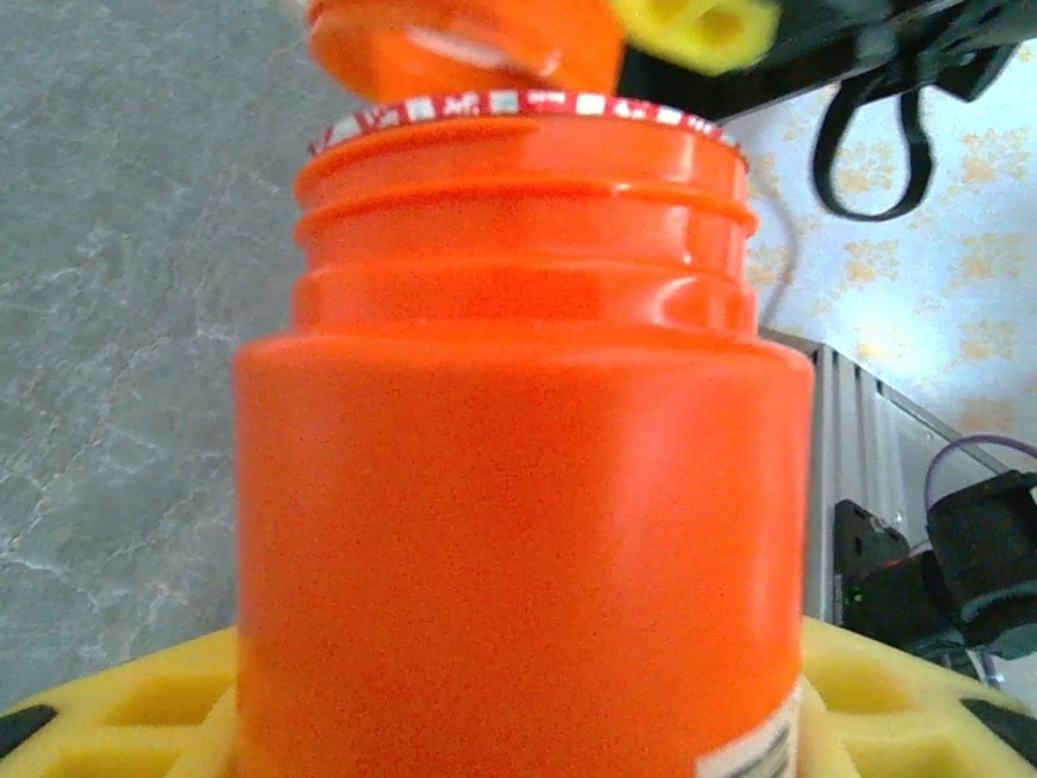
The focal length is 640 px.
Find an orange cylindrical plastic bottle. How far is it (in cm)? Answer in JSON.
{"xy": [524, 430], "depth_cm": 4.6}
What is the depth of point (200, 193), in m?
0.42
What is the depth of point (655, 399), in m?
0.05
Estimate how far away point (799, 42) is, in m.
0.11
